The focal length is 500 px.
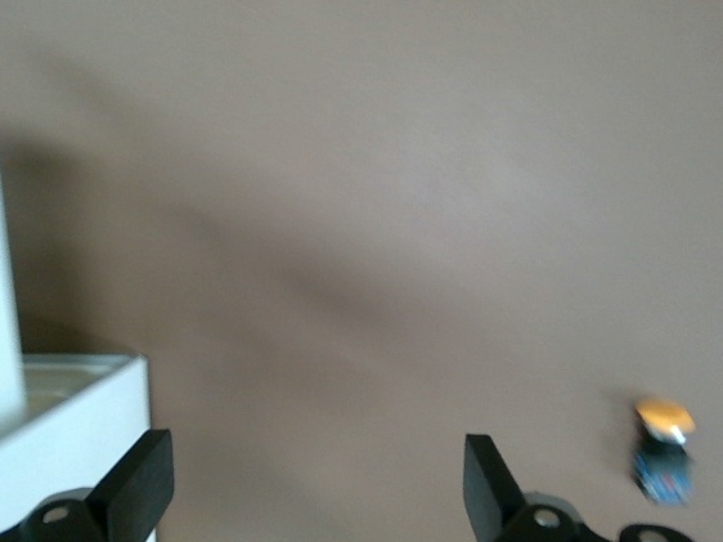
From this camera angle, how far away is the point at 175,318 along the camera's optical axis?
0.473 meters

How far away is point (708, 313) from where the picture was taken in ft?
1.430

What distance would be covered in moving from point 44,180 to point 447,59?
0.386 m

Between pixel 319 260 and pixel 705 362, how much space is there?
0.356 meters

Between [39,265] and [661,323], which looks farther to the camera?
[39,265]

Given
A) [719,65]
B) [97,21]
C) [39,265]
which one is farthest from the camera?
[39,265]

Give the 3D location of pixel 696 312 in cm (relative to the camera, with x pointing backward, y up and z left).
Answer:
(-43.6, -3.6, -29.4)

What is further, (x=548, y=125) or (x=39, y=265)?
(x=39, y=265)

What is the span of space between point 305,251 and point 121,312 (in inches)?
7.48

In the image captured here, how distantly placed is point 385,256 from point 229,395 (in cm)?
20.3

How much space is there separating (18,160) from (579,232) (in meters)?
0.518

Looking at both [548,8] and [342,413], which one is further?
[342,413]

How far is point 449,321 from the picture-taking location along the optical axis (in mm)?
455

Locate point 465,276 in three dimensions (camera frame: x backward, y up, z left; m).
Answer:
(-0.448, -0.005, -0.093)

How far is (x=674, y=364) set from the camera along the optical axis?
445mm

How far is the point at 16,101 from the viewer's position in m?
0.450

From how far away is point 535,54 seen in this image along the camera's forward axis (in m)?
0.415

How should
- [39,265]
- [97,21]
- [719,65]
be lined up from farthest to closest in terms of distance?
[39,265], [97,21], [719,65]

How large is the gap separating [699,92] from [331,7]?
315 mm

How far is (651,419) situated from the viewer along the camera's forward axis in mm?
435

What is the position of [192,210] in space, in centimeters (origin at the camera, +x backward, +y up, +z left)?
(-45.5, 5.6, 15.6)

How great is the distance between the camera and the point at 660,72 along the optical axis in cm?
41.0

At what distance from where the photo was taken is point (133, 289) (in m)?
0.471
